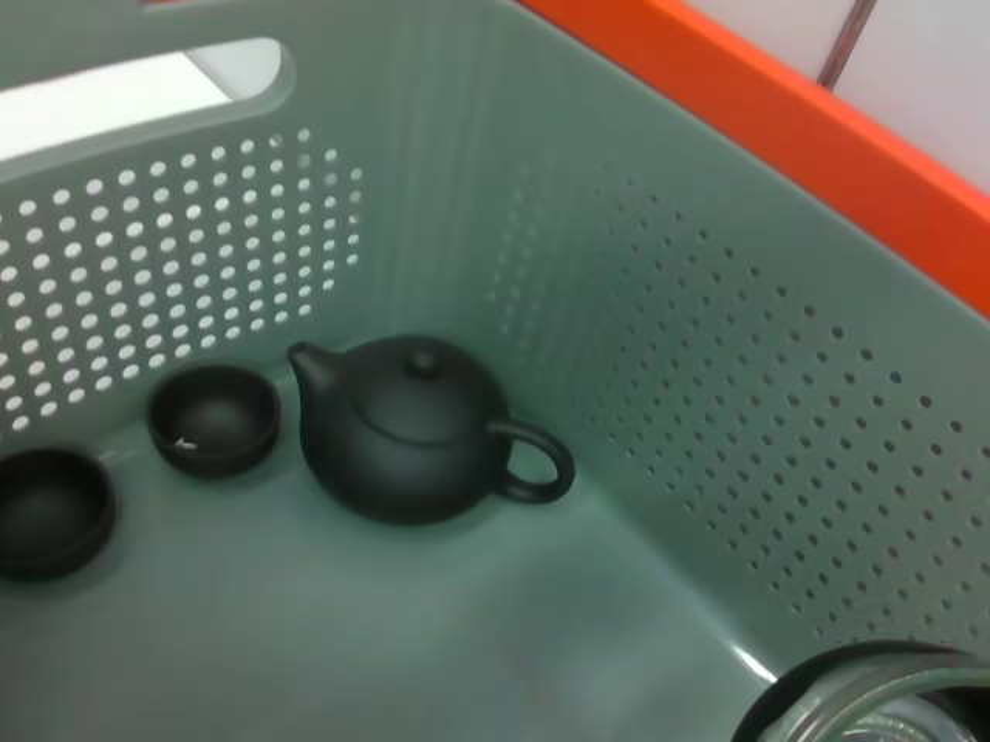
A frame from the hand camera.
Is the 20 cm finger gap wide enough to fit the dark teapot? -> yes
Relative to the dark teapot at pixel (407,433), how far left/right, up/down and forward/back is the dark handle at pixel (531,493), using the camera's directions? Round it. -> right 4 cm; down 3 cm; forward 4 cm
